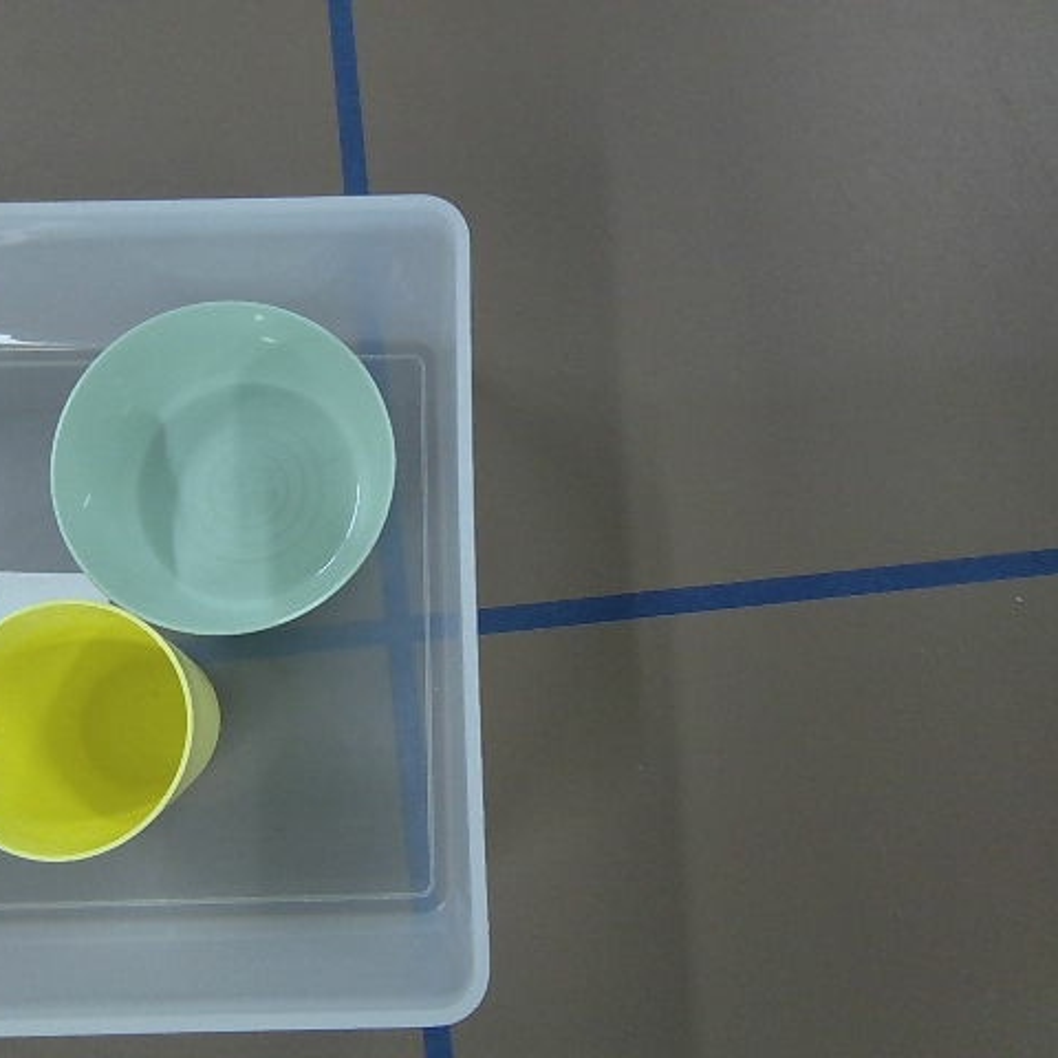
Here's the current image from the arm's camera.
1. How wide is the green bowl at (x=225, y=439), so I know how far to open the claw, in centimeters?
About 12.3 centimeters
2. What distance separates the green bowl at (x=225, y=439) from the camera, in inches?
About 15.9 inches
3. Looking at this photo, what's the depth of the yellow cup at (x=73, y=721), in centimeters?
About 37.4 centimeters
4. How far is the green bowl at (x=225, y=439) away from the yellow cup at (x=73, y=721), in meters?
About 0.120 meters
